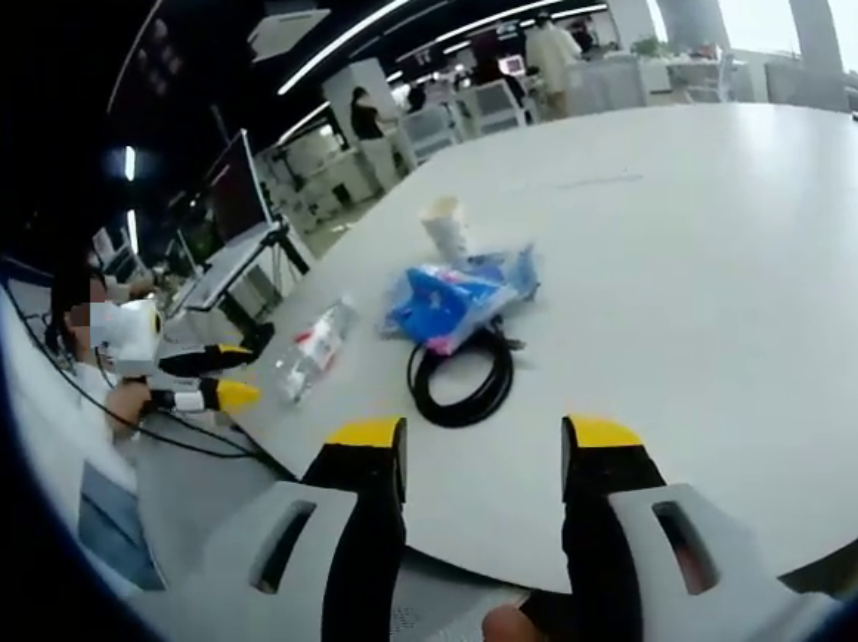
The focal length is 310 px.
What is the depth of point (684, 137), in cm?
55.1
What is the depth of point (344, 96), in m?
4.54
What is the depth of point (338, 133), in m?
4.61
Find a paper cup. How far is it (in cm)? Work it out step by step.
Pixel: (445, 220)
Endpoints: (433, 239), (465, 224)
Size in the image = √((465 − 433)² + (239 − 224)²) = 35 px
Actual size ≈ 4.9 cm
Distance from the camera = focal length × actual size / size in the image = 310 × 4.9 / 35 = 43.4 cm
